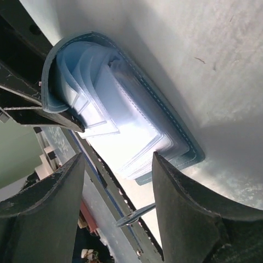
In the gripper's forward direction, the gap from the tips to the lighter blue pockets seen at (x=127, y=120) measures 0.016m.
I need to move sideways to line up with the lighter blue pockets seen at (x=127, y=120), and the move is 0.006m to the right.
